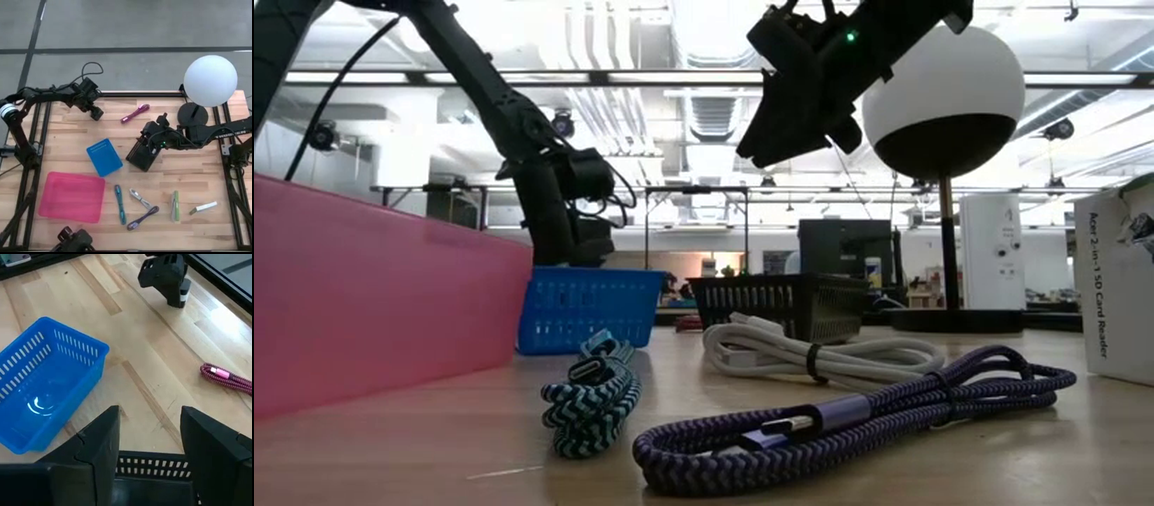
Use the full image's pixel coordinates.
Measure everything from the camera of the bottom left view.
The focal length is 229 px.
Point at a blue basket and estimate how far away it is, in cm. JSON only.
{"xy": [29, 390], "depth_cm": 31.1}
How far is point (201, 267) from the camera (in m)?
0.448
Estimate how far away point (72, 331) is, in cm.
29.3
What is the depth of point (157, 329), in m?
0.372
